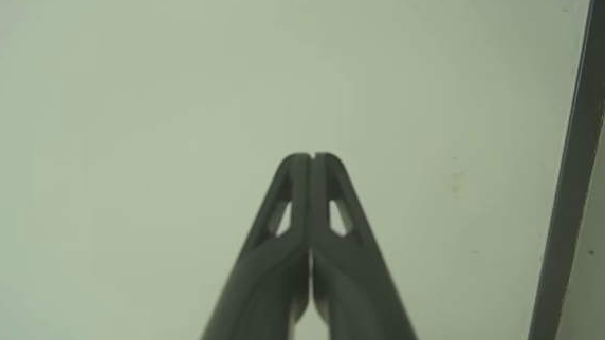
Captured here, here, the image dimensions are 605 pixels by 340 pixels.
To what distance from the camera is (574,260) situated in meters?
0.755

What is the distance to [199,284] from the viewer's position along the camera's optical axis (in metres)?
0.718

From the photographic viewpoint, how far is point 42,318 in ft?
2.287

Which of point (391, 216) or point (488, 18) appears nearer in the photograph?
point (488, 18)

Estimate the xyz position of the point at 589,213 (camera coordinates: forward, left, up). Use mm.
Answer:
(712, -408, -62)

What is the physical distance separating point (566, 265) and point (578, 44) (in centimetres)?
34.0

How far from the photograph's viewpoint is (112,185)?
63.6 centimetres

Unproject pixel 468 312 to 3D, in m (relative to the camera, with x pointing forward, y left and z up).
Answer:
(0.800, -0.258, -0.221)

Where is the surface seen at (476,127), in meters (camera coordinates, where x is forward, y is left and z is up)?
(0.656, -0.225, 0.056)

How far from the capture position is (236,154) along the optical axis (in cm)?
64.0

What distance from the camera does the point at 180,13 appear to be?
1.824ft

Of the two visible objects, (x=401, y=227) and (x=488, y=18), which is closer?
(x=488, y=18)

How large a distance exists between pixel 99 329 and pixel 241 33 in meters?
0.448

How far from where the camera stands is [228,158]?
64.1cm

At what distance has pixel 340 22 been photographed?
22.77 inches

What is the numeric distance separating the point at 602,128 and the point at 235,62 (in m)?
0.485

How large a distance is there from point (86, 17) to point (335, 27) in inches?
10.39

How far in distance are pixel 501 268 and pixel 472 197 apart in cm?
14.2

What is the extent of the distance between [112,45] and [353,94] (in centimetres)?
27.3

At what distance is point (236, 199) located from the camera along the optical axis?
669 millimetres
